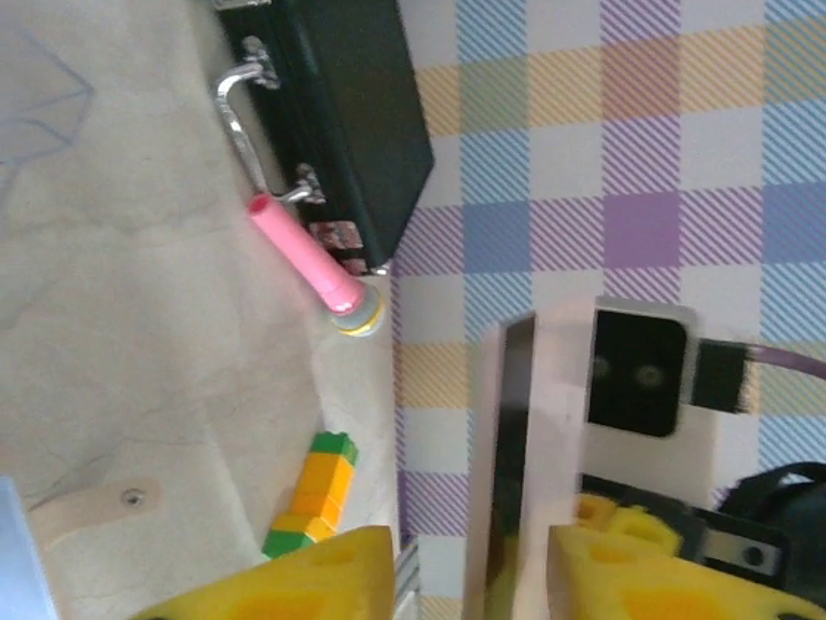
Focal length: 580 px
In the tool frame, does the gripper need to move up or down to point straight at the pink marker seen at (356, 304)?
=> down
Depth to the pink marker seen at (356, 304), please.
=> 52 cm
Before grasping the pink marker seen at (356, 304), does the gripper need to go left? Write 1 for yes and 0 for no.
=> 1
